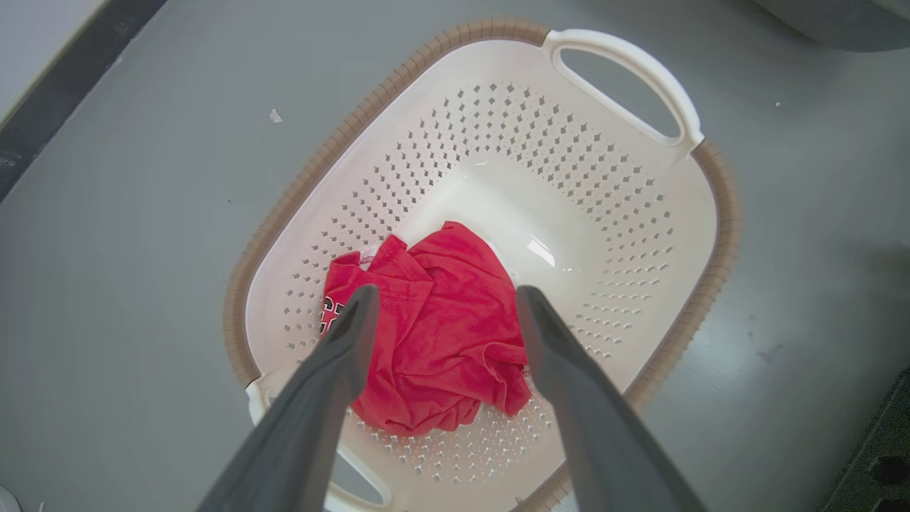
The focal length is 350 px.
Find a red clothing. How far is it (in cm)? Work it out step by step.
Location: (440, 334)
Opposite edges: (400, 239), (446, 430)
Apparent span = √((446 − 400)² + (430 − 239)²) = 196 px
True span ≈ 16.8 cm
Distance from the camera = focal length × true span / apparent span = 350 × 16.8 / 196 = 30.0 cm
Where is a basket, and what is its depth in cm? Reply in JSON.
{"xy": [719, 235], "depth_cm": 19.0}
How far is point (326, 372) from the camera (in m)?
0.075
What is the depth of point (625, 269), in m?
0.259
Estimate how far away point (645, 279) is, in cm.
23.4
